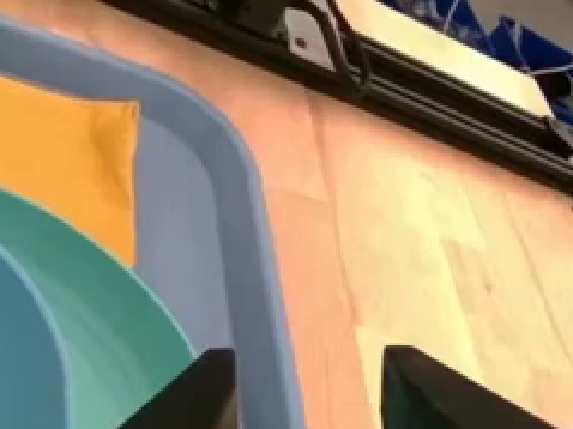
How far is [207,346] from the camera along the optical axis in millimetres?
367

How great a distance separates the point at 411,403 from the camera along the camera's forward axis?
9.0 cm

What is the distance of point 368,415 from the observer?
0.400m

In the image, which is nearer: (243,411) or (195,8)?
(243,411)

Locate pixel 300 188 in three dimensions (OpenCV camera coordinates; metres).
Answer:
(0.008, -0.016, 0.495)

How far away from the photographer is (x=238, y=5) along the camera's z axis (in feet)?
1.740

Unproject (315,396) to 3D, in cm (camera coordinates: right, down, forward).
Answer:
(1.4, 9.2, 38.8)

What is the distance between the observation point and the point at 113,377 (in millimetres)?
311

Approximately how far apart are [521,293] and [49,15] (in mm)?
368

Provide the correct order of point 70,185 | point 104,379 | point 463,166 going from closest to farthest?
point 104,379 → point 70,185 → point 463,166

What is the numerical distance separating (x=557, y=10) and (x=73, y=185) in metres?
3.824

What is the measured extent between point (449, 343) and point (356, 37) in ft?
0.873

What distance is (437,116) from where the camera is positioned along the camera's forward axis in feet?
2.057

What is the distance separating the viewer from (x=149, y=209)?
1.328 feet

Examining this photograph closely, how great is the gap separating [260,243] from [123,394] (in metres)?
0.120

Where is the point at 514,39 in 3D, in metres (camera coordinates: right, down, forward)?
(0.824, -0.637, 2.922)

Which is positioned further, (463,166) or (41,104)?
(463,166)

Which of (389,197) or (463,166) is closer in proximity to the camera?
(389,197)

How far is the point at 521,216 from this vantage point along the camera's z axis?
24.78 inches

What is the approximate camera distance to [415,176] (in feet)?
1.903

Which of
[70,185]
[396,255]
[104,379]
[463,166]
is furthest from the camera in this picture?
[463,166]

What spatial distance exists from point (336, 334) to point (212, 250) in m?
0.083

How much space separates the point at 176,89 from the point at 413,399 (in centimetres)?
37.9
